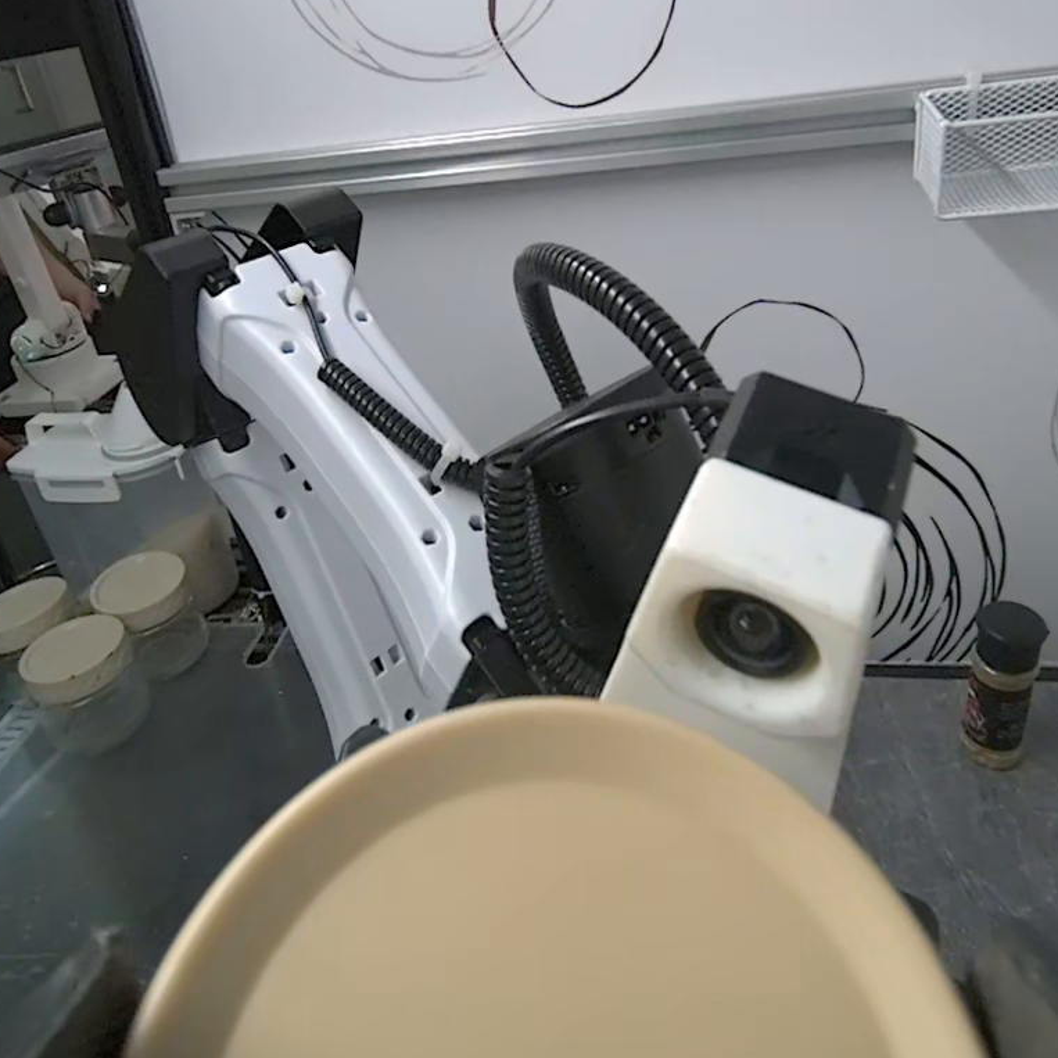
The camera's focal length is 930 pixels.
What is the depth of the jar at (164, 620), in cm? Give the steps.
Physical size ≈ 10.6 cm
Opposite edges: (118, 561), (196, 660)
Apparent size = √((196 - 118)² + (660 - 561)²) = 126 px
Depth = focal length × physical size / apparent size = 930 × 10.6 / 126 = 78.2 cm
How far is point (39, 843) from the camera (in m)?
0.685
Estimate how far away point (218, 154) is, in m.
0.695
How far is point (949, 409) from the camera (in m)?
0.689
